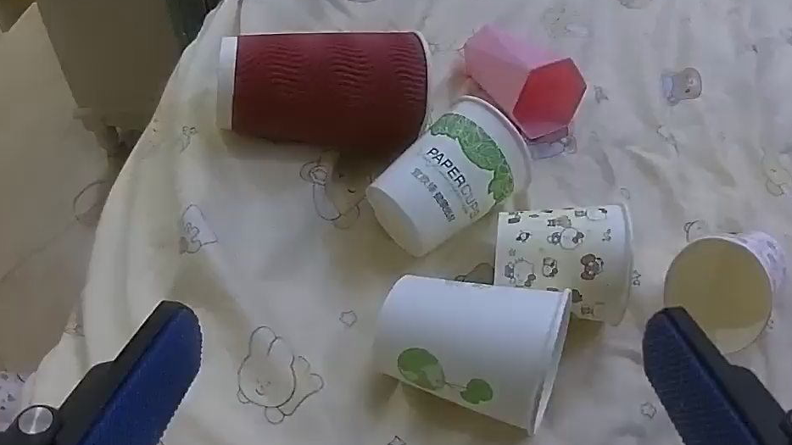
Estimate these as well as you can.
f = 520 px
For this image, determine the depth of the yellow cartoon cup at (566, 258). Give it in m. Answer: Approximately 0.253 m.
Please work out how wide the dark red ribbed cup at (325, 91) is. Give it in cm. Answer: Best guess: 7.1 cm.
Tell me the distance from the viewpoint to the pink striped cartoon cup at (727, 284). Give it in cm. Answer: The pink striped cartoon cup at (727, 284) sits about 24.9 cm away.
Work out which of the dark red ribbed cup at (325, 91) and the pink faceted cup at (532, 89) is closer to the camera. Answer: The dark red ribbed cup is closest.
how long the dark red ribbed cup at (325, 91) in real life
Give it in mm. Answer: Maybe 127 mm.
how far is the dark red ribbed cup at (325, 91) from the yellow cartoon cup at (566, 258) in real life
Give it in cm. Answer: Just about 16.6 cm.
